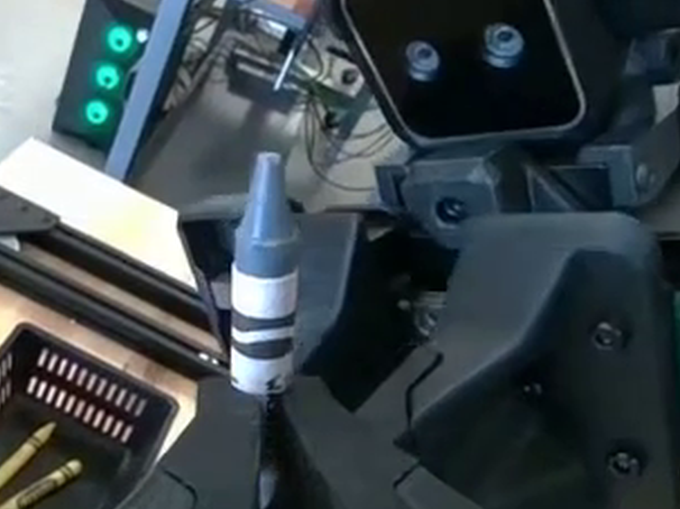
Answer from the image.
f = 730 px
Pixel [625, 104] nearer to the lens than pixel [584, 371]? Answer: no
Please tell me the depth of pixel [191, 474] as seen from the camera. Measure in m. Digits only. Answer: 0.070
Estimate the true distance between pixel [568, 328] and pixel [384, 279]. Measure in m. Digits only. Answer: 0.046
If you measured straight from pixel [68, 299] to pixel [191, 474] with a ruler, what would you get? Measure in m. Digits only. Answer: 0.474
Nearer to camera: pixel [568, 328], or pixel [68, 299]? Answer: pixel [568, 328]
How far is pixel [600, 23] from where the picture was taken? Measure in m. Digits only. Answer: 0.149
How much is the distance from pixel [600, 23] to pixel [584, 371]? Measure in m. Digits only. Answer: 0.066
